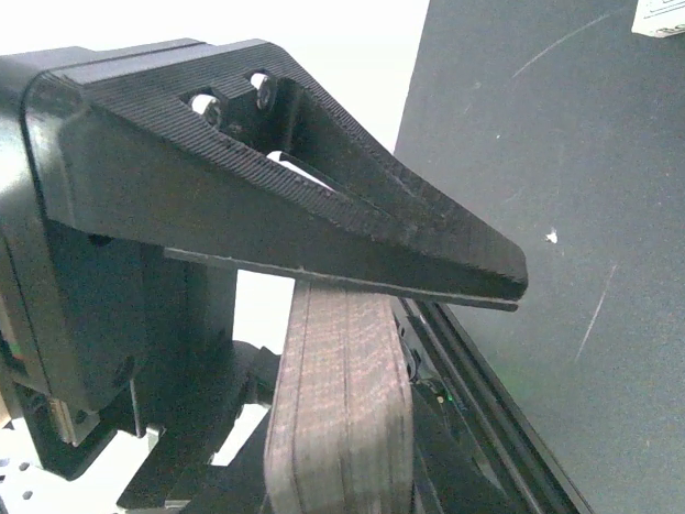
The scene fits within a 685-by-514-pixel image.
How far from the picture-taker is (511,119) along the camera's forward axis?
0.294 m

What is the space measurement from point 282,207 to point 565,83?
0.817ft

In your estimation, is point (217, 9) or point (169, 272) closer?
point (169, 272)

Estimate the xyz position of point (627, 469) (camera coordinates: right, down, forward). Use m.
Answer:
(0.142, 0.106, 0.213)

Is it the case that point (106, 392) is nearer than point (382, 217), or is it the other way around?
point (382, 217)

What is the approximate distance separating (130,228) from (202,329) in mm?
74

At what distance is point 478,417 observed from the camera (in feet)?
1.021

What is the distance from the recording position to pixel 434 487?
0.217 feet

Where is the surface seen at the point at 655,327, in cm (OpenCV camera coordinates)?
(14.6, 3.3, 20.0)

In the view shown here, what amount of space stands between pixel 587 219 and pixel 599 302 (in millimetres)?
45

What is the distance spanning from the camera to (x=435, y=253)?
0.072 m

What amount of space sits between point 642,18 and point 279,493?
0.766ft

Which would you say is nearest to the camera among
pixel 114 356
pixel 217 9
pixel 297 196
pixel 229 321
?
pixel 297 196

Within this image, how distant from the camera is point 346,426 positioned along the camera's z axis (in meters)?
0.052

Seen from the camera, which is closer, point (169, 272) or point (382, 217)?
point (382, 217)

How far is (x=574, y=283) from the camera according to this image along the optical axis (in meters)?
0.245

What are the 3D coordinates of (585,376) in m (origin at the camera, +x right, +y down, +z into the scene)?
(0.134, 0.066, 0.237)

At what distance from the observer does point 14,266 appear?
0.073 meters

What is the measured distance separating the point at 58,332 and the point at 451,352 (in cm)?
31.7

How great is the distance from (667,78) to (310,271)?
21.3 cm

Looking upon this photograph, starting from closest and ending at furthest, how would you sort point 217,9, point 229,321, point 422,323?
point 229,321, point 422,323, point 217,9

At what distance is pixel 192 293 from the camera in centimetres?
11.9

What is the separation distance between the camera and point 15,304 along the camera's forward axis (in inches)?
3.08
